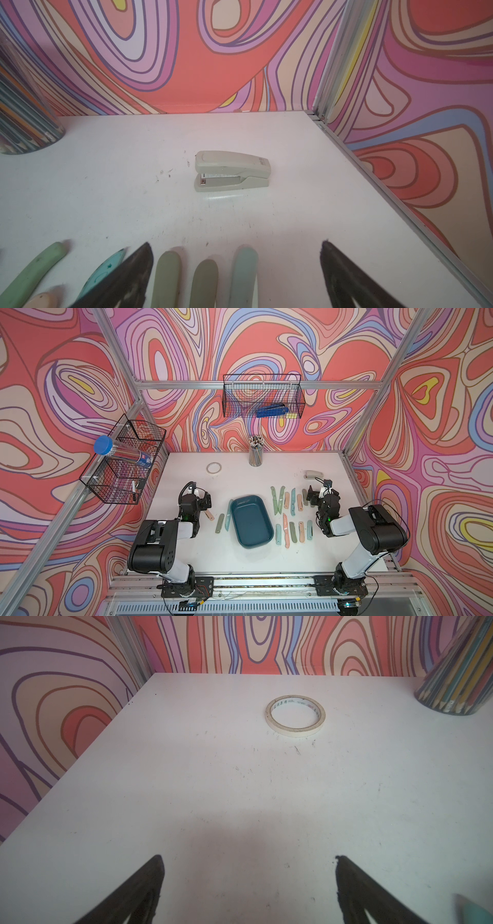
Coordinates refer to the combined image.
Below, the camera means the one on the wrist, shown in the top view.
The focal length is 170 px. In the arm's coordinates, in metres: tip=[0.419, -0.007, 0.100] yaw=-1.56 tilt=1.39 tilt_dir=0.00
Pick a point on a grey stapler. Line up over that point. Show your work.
Grey stapler: pixel (231, 170)
Where the gripper would land: (233, 304)
Offset right in the image ~ -0.009 m
Offset up in the image ~ 0.132 m
Image right, in the arm's axes = (cos(yaw), sin(yaw)) = (cos(-1.56), sin(-1.56)) = (0.011, -1.000)
Image up, in the arm's axes = (-sin(yaw), cos(yaw)) = (1.000, 0.011)
Move = offset right * image right + offset up * image up = -0.009 * (0.011, -1.000) + 0.132 * (1.000, 0.011) = (0.132, 0.010) m
New position = tip + move = (0.419, -0.007) + (0.132, 0.010) = (0.551, 0.003) m
Distance to move = sqrt(0.132**2 + 0.010**2) = 0.132 m
Lined up to begin with (within 0.02 m)? 0.132 >= 0.02, so no
